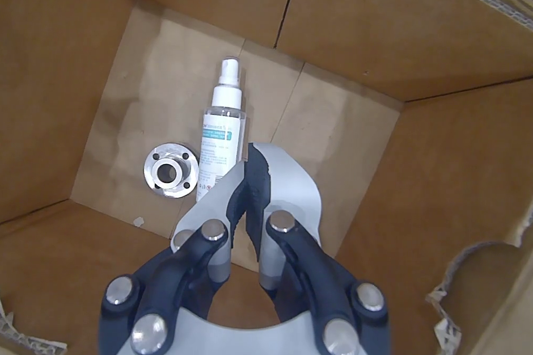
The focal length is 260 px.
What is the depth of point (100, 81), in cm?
24.5
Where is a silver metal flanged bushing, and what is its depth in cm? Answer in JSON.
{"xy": [169, 169], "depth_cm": 25.1}
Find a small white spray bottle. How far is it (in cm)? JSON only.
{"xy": [224, 119], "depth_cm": 21.7}
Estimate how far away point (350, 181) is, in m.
0.26
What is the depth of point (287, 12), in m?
0.17
